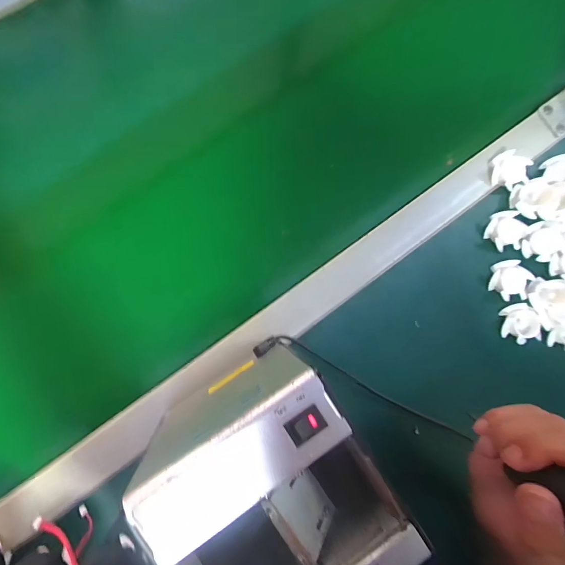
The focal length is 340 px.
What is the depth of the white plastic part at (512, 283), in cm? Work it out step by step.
Edges: (489, 279), (536, 279)
Physical span ≈ 4.8 cm
Apparent span = 536 - 489 = 47 px
Distance = focal length × physical span / apparent span = 340 × 4.8 / 47 = 34.7 cm
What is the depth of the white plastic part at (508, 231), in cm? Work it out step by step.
Edges: (484, 231), (527, 231)
Physical span ≈ 4.5 cm
Apparent span = 527 - 484 = 43 px
Distance = focal length × physical span / apparent span = 340 × 4.5 / 43 = 35.6 cm
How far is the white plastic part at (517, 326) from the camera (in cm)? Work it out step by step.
Edges: (501, 327), (541, 327)
Physical span ≈ 4.2 cm
Apparent span = 541 - 501 = 40 px
Distance = focal length × physical span / apparent span = 340 × 4.2 / 40 = 35.7 cm
